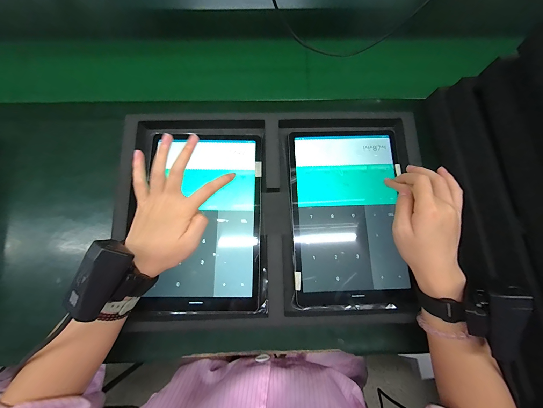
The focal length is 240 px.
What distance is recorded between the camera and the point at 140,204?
286mm

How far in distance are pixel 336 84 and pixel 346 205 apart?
0.23 m

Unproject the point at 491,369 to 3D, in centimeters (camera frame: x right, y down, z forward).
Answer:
(23.7, 17.8, 25.7)

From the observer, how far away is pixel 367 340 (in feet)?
1.07

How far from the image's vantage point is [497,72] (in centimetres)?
30.3

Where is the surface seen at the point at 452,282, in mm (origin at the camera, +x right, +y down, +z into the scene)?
(199, 86, 261)

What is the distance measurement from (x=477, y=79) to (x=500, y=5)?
10.99 inches

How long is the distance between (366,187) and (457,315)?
18.2 cm

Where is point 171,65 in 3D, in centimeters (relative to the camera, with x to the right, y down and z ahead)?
(-18.1, -25.1, 43.2)

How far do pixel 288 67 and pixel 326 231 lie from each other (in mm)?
305

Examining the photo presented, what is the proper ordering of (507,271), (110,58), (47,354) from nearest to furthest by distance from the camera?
(47,354)
(507,271)
(110,58)

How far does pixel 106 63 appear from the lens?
0.42 metres

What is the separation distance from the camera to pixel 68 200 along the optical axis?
0.37 m

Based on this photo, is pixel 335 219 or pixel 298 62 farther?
pixel 298 62

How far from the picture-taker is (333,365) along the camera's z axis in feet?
1.43

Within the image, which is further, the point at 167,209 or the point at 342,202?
the point at 342,202

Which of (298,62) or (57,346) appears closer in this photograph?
(57,346)

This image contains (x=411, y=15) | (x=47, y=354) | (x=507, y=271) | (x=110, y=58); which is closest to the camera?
(x=47, y=354)

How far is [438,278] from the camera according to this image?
263 millimetres

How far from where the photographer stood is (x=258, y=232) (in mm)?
339

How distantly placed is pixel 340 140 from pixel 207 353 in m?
0.36

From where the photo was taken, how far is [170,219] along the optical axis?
272mm

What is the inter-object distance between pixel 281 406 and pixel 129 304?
20.1 cm
